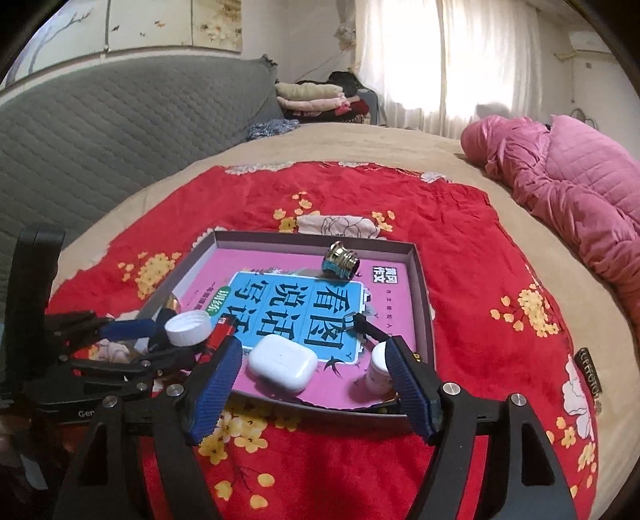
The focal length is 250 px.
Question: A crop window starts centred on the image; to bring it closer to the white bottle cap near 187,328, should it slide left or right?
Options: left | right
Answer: left

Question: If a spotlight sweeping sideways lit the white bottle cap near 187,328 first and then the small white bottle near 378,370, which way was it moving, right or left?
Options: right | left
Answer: right

